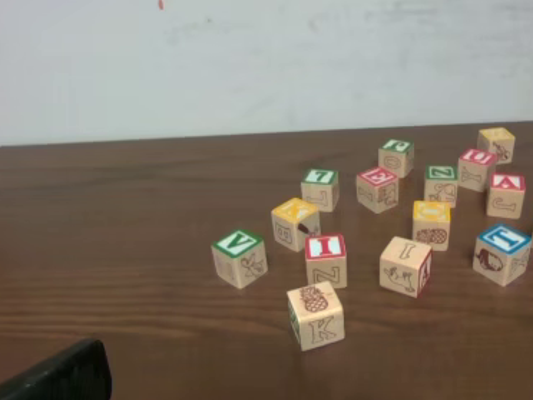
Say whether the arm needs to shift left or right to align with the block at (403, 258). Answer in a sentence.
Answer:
In the photo, the block at (403, 258) is found to the right of the gripper.
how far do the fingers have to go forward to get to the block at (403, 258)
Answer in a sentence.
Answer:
Moving straight along its axis, the tool tip reaches the level of the block at (403, 258) after 8.4 inches.
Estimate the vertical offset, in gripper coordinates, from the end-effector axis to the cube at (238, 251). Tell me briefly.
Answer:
It's 4.6 inches down in the gripper's frame.
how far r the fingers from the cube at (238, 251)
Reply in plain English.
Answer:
Straight-line range from the fingertips to the cube at (238, 251): 10.4 inches.
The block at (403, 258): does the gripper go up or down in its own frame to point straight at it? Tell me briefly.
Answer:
You'd move down.
